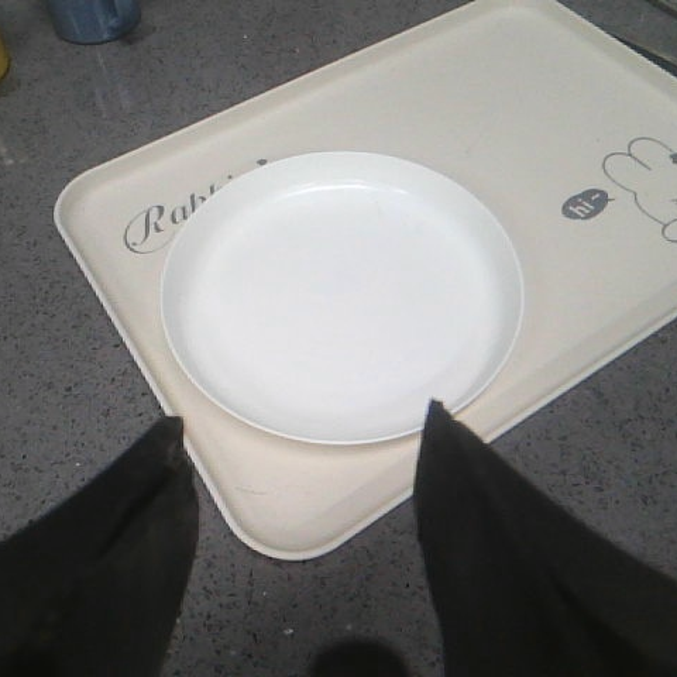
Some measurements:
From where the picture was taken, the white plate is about 369 millimeters away.
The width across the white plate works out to 182 millimeters.
